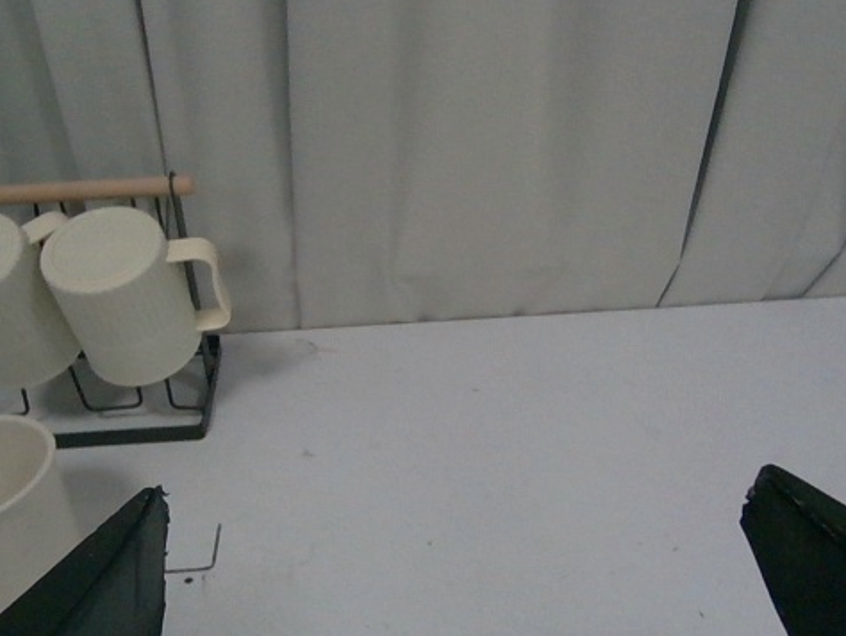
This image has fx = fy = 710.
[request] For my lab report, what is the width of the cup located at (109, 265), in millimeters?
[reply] 99mm
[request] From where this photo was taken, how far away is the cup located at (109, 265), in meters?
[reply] 0.428m
